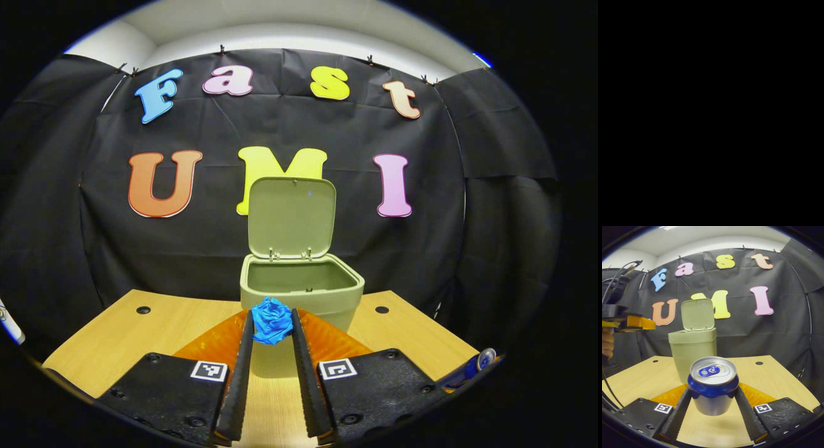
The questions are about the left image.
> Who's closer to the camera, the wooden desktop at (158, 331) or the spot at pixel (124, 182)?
the wooden desktop at (158, 331)
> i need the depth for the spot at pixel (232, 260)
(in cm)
71.3 centimetres
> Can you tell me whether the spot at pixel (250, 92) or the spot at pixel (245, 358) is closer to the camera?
the spot at pixel (245, 358)
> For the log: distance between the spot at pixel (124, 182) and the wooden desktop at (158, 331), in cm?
64.6 centimetres
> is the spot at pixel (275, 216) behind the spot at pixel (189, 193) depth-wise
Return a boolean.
false
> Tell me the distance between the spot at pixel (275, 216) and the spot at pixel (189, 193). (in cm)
43.5 centimetres
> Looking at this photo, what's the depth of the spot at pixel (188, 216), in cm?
65.3 centimetres
